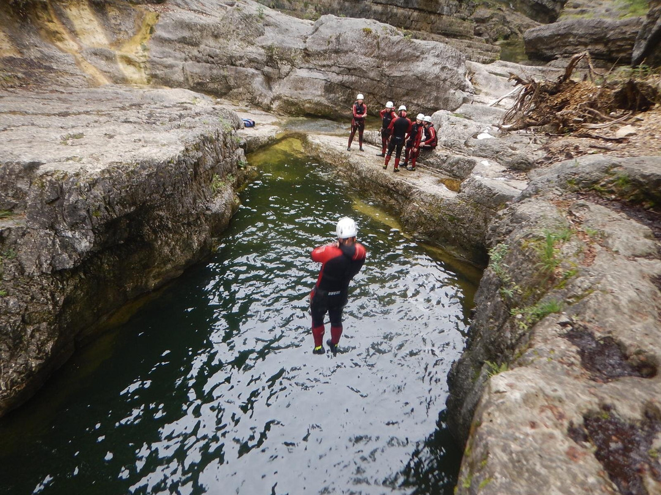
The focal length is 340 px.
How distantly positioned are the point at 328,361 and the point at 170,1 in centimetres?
2217

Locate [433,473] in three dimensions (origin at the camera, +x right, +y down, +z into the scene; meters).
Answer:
(1.36, 3.00, 4.45)

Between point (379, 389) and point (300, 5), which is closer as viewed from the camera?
point (379, 389)

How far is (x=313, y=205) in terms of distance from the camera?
35.7 ft

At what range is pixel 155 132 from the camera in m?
8.04

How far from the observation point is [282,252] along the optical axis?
8547 mm

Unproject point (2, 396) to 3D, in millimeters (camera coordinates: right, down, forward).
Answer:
(-4405, 2003, 4508)

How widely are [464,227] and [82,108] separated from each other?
10781mm

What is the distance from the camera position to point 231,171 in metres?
10.7

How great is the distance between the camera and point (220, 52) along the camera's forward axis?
18219mm

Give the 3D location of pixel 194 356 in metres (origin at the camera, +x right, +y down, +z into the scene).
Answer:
(-2.39, 1.90, 5.88)

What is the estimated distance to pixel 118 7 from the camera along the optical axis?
17.3 metres

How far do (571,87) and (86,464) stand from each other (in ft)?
51.9

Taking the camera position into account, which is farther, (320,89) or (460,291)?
(320,89)

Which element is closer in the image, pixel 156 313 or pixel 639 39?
pixel 156 313

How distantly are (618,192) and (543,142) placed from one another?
5.18m

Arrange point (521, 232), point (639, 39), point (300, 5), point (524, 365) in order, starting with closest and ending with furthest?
point (524, 365), point (521, 232), point (639, 39), point (300, 5)

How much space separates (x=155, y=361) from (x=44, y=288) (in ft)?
6.56

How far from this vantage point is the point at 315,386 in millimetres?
5492

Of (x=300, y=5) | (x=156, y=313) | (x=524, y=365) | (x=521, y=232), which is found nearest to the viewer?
(x=524, y=365)

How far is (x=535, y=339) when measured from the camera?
11.3 feet

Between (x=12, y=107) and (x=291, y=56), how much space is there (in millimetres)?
14057

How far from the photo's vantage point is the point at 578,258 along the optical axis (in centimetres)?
447
